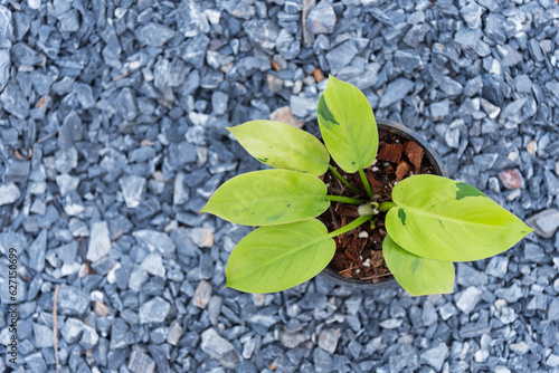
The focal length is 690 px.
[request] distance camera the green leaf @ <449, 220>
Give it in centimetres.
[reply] 55.5 cm
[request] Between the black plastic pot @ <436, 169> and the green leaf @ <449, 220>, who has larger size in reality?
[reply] the black plastic pot
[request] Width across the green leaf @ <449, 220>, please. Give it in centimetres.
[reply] 6.4 cm
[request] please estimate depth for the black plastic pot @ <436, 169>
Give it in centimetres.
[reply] 64.6 cm
